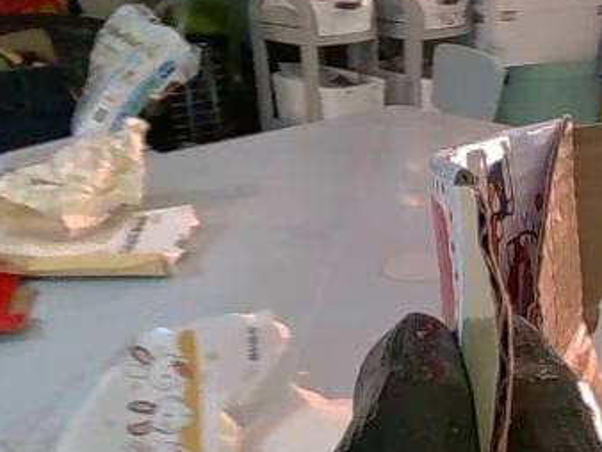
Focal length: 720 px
The camera sees the spot at (84, 198) at a depth of 21.6 inches.
Between the spot at (104, 445) and the spot at (84, 198), the distance is 11.9 inches.
Looking at the spot at (371, 374) and the spot at (289, 276), the one further back is the spot at (289, 276).
The spot at (309, 267) appears at a camera distance of 19.1 inches.
The 3D distance between the spot at (284, 335) and the spot at (309, 267) comes to 7.3 inches.
The distance of the spot at (371, 374) from the spot at (289, 276) is about 15.6 inches.
